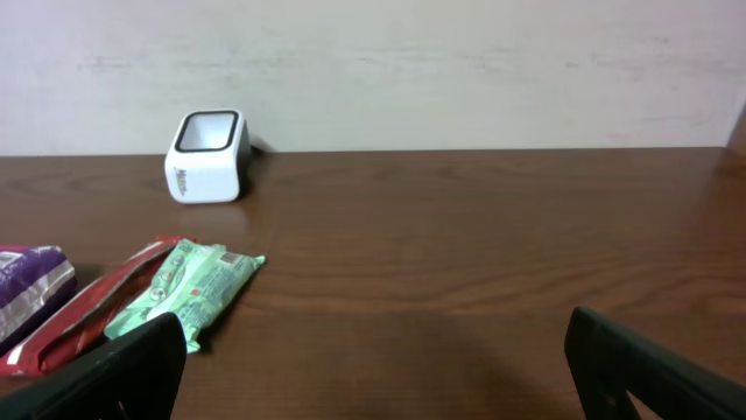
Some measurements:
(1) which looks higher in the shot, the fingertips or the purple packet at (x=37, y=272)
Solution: The purple packet at (x=37, y=272).
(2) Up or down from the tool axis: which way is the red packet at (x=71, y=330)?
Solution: Down.
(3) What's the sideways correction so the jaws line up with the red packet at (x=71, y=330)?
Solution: Left by 8.5 inches.
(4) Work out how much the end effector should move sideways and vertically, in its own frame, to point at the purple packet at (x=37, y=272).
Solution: Left by 10.8 inches; down by 4.1 inches.
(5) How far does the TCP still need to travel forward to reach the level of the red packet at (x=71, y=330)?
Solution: ~5.4 inches.
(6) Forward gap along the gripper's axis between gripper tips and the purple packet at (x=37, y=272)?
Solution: ~7.3 inches.
